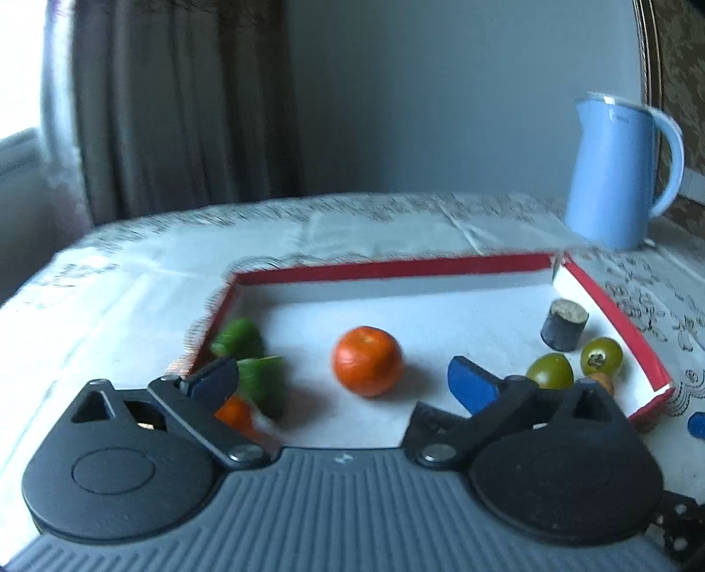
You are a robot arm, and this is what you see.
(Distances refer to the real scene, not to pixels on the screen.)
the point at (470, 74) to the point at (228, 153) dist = 81 cm
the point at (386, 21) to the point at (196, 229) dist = 98 cm
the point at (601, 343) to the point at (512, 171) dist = 98 cm
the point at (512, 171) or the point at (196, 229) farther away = The point at (512, 171)
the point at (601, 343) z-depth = 17 cm
